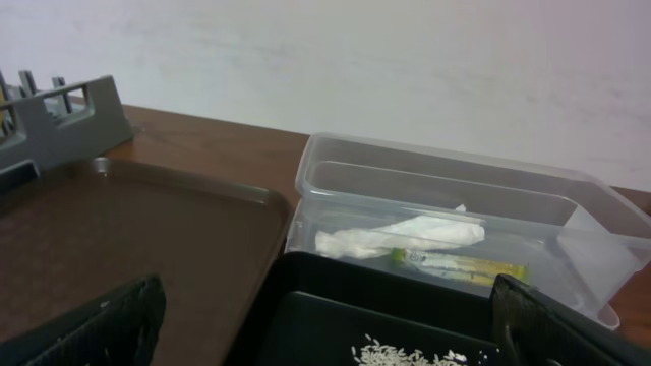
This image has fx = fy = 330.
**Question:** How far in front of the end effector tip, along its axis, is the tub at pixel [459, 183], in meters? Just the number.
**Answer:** 0.27

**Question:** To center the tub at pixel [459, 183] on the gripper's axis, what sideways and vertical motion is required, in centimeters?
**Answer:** right by 15 and down by 9

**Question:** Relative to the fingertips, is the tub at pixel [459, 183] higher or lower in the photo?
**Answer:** higher

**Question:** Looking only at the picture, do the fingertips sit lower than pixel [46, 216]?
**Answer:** yes

